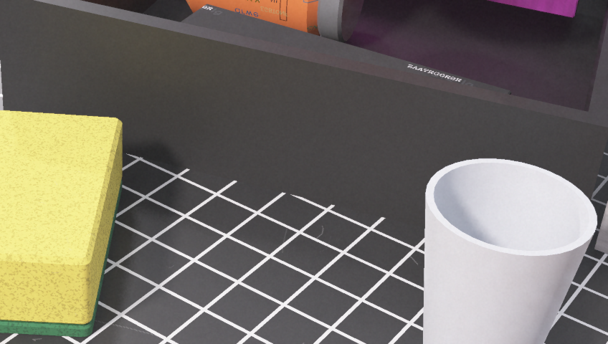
[request] Find the depth of the cup at (492,276). Use metres.
[reply] 0.418 meters, roughly.
[request] Can you tell if the spot at (101,314) is closer to the camera than the spot at (236,207)?
[reply] yes
[request] What's the z-distance of the spot at (101,183) from the camera in metres?
[reply] Close to 0.489 meters.
